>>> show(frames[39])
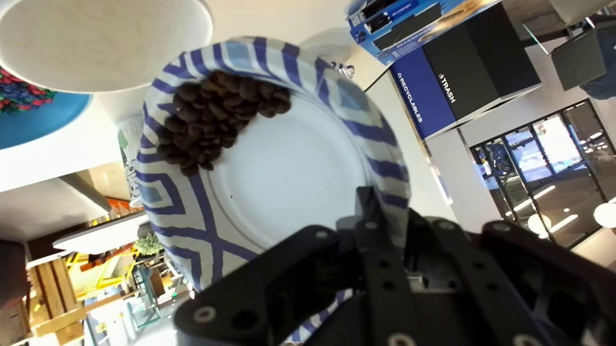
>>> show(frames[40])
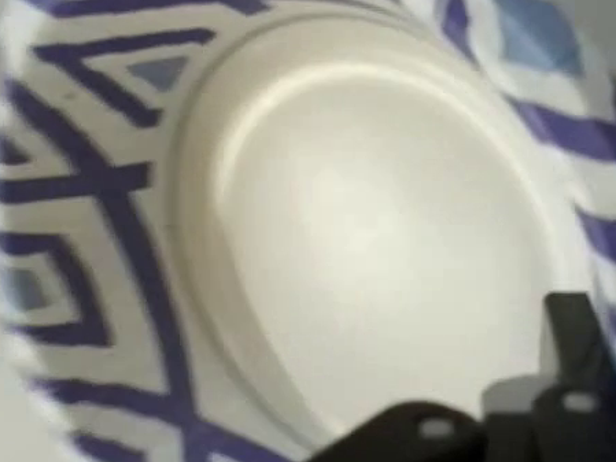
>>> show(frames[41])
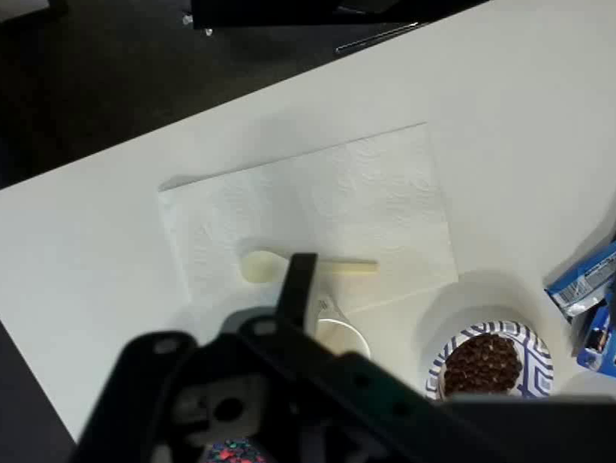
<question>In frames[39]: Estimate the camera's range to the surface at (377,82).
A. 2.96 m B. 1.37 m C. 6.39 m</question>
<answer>A</answer>
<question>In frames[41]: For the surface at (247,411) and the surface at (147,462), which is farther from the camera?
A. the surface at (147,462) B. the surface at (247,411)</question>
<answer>B</answer>
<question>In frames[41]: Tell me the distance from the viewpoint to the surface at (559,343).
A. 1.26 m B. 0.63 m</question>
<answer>B</answer>
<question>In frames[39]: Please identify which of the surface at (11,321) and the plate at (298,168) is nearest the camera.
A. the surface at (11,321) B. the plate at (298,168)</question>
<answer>B</answer>
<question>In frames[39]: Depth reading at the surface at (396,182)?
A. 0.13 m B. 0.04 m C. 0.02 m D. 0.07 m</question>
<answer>A</answer>
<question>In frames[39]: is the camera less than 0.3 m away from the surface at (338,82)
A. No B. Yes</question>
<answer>B</answer>
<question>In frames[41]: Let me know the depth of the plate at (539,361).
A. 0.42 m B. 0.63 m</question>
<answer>B</answer>
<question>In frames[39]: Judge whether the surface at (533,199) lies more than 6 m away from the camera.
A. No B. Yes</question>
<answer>A</answer>
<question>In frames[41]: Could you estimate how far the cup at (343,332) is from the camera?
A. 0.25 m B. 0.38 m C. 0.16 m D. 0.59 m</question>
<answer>D</answer>
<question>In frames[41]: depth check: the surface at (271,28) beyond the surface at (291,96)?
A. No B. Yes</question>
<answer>B</answer>
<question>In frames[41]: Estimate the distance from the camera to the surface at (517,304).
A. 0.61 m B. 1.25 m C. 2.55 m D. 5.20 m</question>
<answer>A</answer>
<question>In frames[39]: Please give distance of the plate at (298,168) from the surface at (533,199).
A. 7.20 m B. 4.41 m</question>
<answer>B</answer>
